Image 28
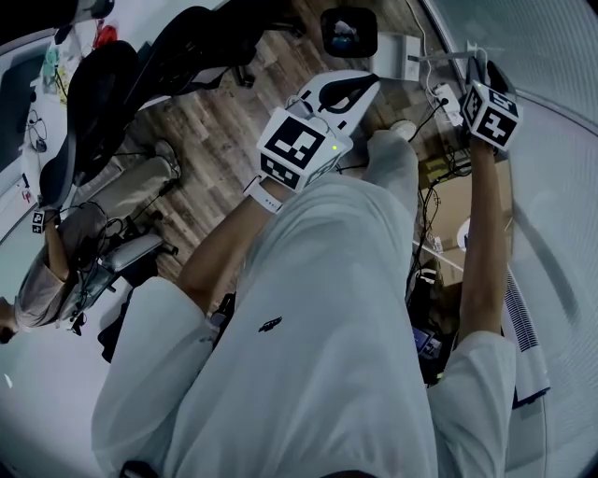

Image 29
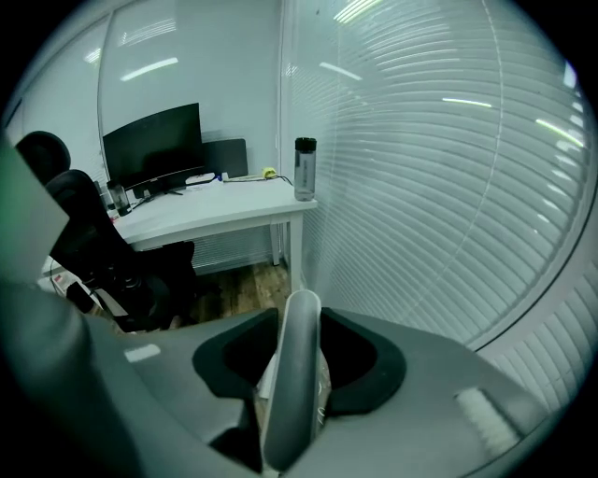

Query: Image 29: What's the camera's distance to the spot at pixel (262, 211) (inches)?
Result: 18.0 in.
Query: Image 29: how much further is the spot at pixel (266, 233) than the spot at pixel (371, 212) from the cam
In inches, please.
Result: 32.7 in.
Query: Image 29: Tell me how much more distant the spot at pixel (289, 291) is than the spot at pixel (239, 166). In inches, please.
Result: 10.8 in.
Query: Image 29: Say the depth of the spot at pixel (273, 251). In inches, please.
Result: 50.2 in.
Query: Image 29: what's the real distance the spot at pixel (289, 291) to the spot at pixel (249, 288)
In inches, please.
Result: 12.8 in.
